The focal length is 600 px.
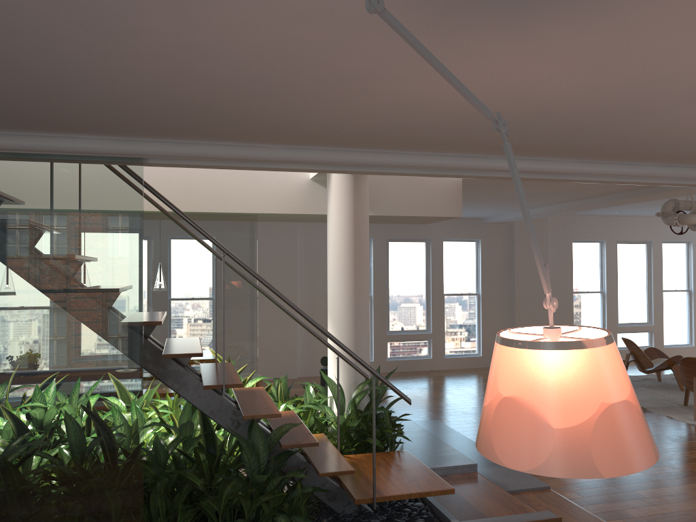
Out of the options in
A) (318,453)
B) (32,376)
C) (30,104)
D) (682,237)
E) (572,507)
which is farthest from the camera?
(682,237)

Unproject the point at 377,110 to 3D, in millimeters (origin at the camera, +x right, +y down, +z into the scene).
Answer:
(108, -552, 2211)

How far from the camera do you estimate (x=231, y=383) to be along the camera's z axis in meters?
3.10

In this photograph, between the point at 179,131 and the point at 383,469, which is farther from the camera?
the point at 383,469

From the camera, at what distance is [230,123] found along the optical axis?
7.84 ft

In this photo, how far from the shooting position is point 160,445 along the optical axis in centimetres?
336

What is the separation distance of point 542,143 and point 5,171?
2.40m

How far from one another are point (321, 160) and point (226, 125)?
58cm

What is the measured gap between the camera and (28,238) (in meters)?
2.62

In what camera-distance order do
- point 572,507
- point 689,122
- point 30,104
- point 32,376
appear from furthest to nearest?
point 572,507 > point 32,376 > point 689,122 > point 30,104

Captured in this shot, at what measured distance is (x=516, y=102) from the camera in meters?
2.11

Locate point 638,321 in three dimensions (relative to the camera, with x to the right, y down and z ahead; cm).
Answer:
(575, 120, 1193)

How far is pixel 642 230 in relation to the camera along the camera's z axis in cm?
1190

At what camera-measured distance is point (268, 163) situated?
9.72 feet

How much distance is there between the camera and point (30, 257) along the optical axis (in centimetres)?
262

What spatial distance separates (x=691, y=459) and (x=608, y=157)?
3861 mm

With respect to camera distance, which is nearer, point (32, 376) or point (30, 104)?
point (30, 104)

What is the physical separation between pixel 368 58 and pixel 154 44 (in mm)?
569

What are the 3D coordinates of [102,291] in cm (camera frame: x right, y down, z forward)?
(-110, 14, 270)

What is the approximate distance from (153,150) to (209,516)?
6.09 feet

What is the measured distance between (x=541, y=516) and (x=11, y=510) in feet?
8.80

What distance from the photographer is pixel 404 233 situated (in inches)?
417

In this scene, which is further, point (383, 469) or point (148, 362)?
point (383, 469)
